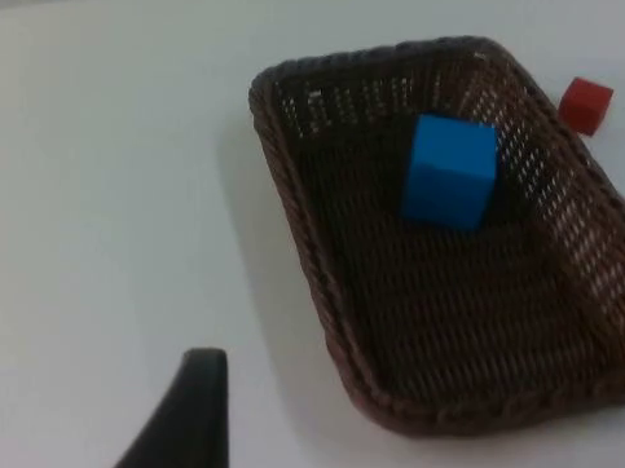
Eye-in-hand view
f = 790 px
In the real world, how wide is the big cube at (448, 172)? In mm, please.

51 millimetres.

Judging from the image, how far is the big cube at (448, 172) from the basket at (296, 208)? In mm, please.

100 millimetres.

